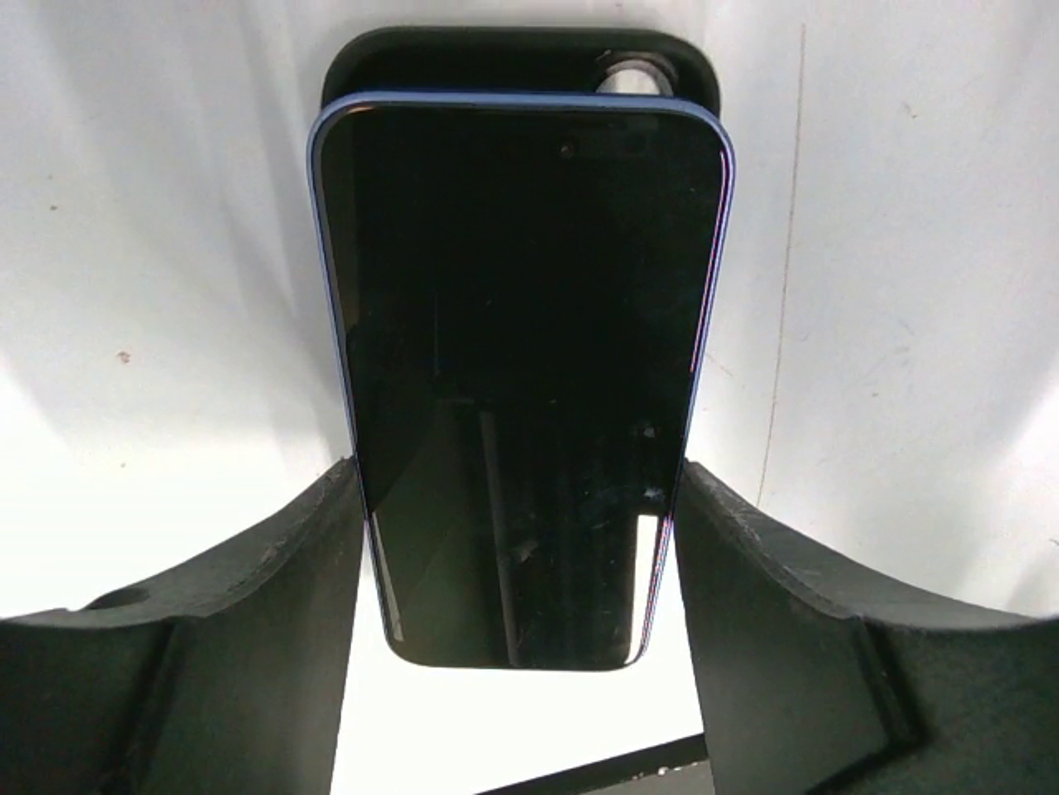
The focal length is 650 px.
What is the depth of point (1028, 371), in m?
0.204
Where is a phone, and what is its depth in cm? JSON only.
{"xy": [520, 244], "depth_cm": 11.4}
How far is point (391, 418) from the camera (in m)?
0.131
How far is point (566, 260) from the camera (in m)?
0.116
